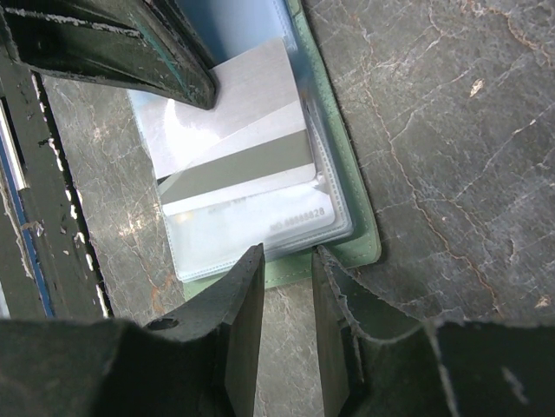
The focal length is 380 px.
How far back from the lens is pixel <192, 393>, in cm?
5.5 cm
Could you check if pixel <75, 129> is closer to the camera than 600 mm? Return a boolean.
true
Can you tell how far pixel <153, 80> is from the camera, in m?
0.156 m
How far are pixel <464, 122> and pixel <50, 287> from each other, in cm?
27.6 cm
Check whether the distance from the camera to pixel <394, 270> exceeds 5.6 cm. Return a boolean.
true
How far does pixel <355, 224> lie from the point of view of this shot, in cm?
13.8 cm
